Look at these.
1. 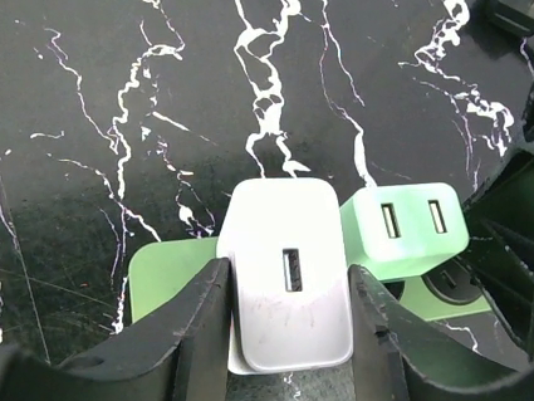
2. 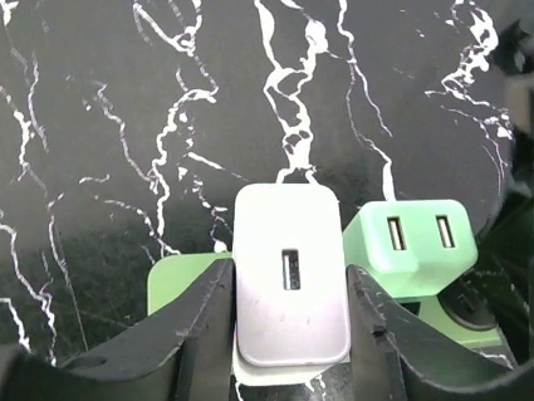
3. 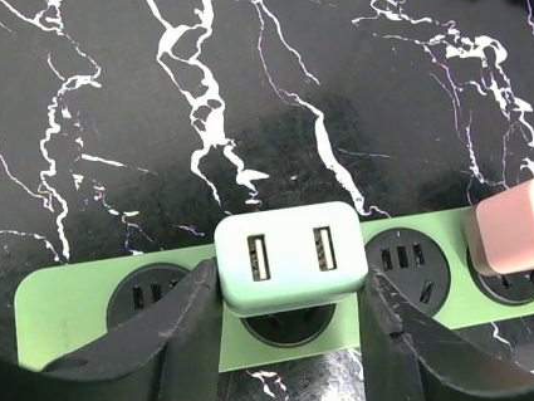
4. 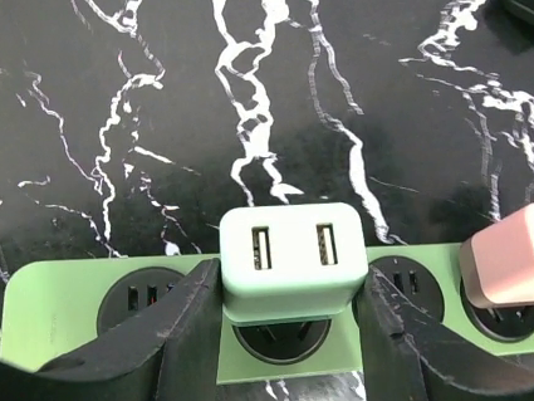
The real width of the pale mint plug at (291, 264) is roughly 4 cm.
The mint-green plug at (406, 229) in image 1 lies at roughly 16 cm from the camera.
